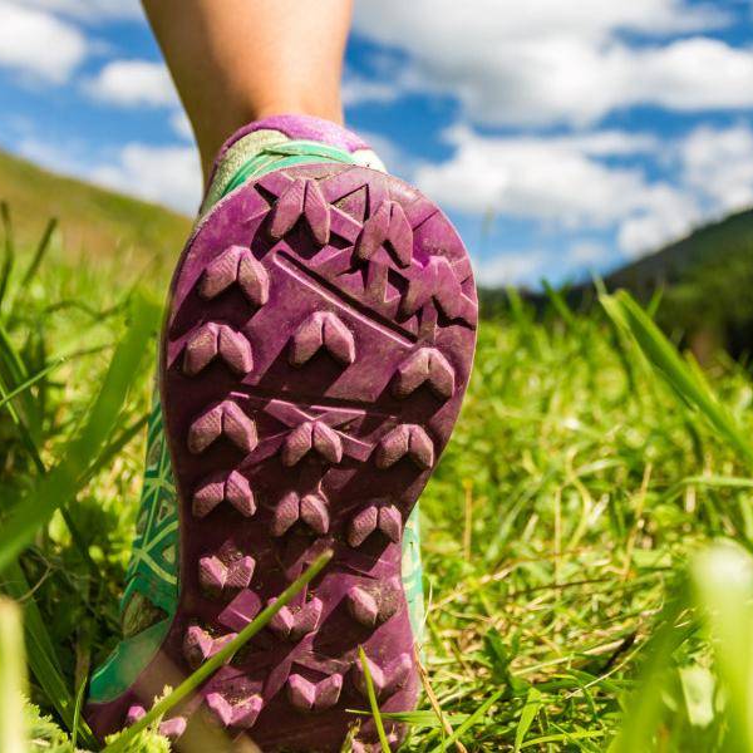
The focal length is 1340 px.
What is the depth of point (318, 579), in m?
0.492
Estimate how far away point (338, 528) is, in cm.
49.3
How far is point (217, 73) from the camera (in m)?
0.500
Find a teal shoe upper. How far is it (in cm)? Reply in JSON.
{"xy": [158, 478], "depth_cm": 49.6}
